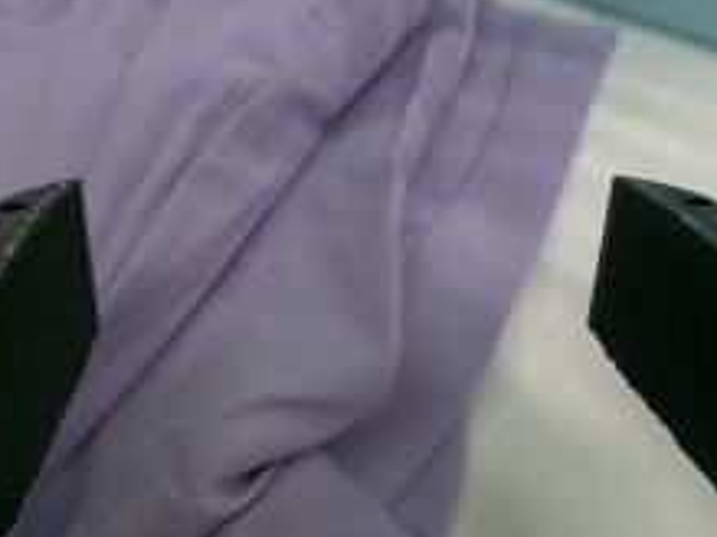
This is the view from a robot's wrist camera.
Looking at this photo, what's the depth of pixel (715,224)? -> It's 9.2 cm away.
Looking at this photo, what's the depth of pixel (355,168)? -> It's 14.1 cm away.
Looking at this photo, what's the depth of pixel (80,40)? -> It's 14.6 cm away.
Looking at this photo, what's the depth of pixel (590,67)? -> It's 17.1 cm away.
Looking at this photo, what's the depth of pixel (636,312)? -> It's 10.2 cm away.
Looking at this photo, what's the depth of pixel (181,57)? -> It's 14.1 cm away.
